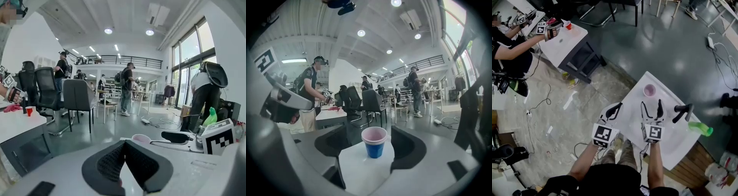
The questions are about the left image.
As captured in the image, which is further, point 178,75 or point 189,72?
point 178,75

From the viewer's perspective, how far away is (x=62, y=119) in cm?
134.2

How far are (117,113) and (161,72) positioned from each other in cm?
514.1

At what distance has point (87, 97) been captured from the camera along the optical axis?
0.908 m

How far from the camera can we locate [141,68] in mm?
5457

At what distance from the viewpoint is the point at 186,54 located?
115.52 inches

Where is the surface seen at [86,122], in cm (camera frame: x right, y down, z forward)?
(-78.4, 51.1, 145.5)

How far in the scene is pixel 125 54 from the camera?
5849 mm

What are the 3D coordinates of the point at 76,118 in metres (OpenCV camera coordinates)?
(-1.095, 0.472, 1.536)

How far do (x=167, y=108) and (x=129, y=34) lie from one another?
237.02 inches

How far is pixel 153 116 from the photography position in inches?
86.78

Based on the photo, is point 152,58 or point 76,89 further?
point 152,58

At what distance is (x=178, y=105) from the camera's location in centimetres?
358.7

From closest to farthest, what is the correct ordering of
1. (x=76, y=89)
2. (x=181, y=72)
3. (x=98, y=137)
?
1. (x=76, y=89)
2. (x=98, y=137)
3. (x=181, y=72)

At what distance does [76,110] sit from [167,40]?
6206 mm

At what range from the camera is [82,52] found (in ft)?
19.803

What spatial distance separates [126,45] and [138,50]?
3.356ft

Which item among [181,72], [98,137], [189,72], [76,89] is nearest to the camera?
[76,89]

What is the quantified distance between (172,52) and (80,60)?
755.0 centimetres

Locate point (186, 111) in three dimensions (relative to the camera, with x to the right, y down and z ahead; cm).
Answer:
(216.3, 45.0, 205.4)

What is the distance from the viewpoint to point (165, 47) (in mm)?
4709

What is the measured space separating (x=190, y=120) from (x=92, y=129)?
4.500 feet

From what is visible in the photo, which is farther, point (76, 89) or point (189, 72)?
point (189, 72)
